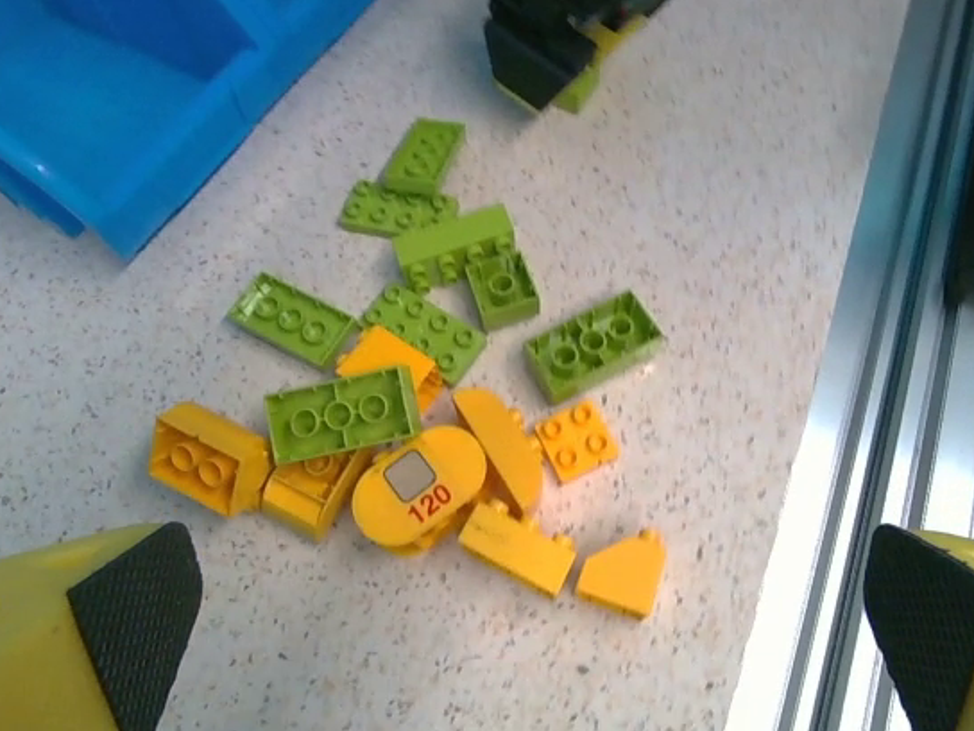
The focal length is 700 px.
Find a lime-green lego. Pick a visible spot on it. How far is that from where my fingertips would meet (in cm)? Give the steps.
Where the fingertips would meet: pixel (530, 563), depth ≈ 9.3 cm
Lime-green lego: pixel (273, 309), depth ≈ 37.9 cm
Forward = object depth - fingertip depth = 37.9 - 9.3 = 28.6 cm
Right of the fingertips ≈ -13.6 cm
Down from the fingertips ≈ -3.3 cm
Distance = √(forward² + right² + down²) = √(28.6² + (-13.6)² + (-3.3)²) = 31.8 cm
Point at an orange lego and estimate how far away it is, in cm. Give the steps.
Position in the image: (208, 459)
Edges: (154, 430), (262, 486)
Size in pixels = √((262 - 154)² + (486 - 430)²) = 122 px
True size ≈ 5.4 cm
Distance = focal length · true size / size in pixels = 700 · 5.4 / 122 = 31.0 cm
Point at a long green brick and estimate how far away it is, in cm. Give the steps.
Position in the image: (615, 335)
Edges: (534, 376), (651, 318)
Size in pixels = √((651 - 534)² + (376 - 318)²) = 131 px
True size ≈ 6.7 cm
Distance = focal length · true size / size in pixels = 700 · 6.7 / 131 = 35.8 cm
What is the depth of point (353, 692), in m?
0.298
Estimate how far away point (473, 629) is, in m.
0.308
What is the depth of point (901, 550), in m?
0.085
